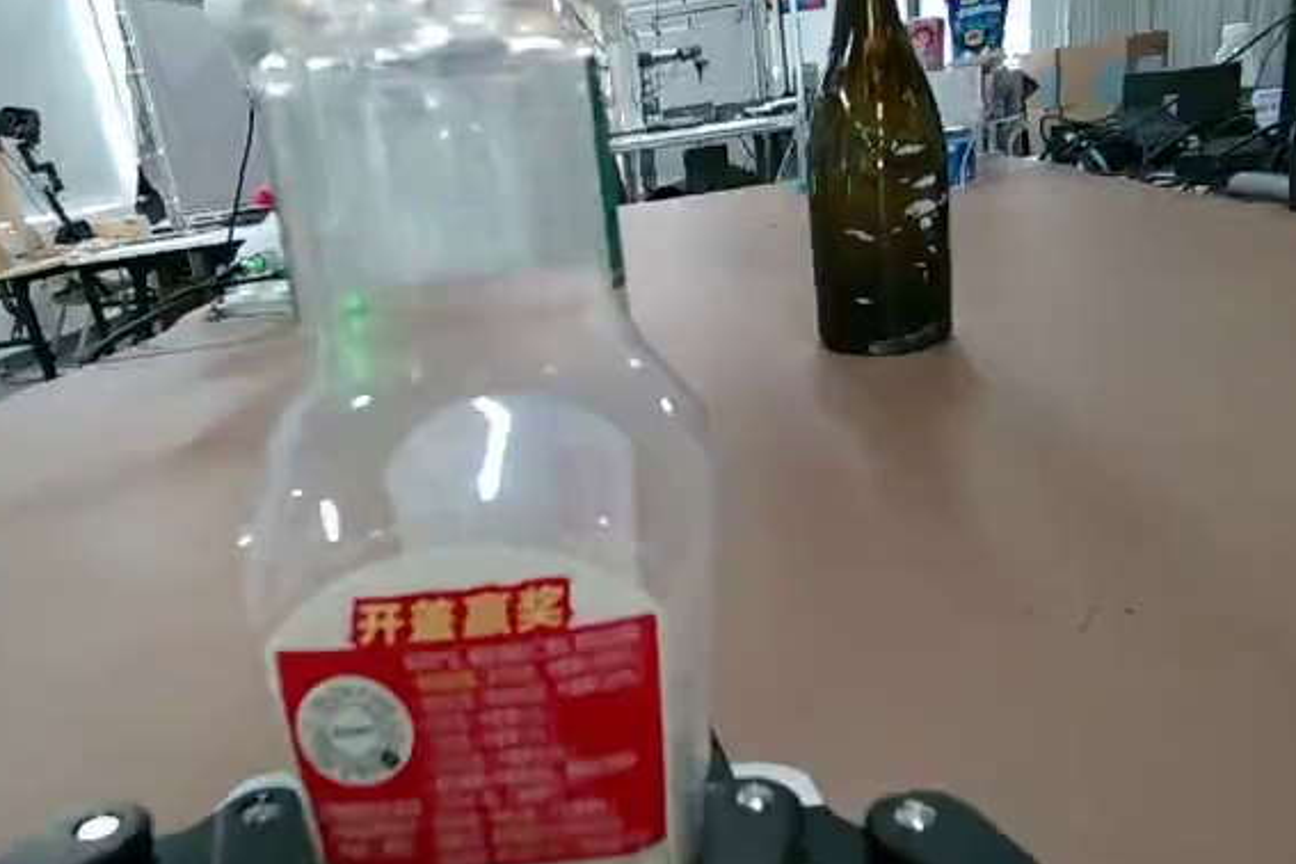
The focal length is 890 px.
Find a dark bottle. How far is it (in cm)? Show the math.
Pixel: (876, 161)
Edges: (816, 103), (934, 99)
Span in the image = √((934 − 816)² + (103 − 99)²) = 118 px
Real span ≈ 7.0 cm
Depth = focal length × real span / span in the image = 890 × 7.0 / 118 = 52.8 cm
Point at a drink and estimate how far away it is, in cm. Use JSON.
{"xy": [481, 554], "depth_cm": 8.9}
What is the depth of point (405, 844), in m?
0.095
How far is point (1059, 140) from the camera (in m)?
1.350
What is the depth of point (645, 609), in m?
0.092
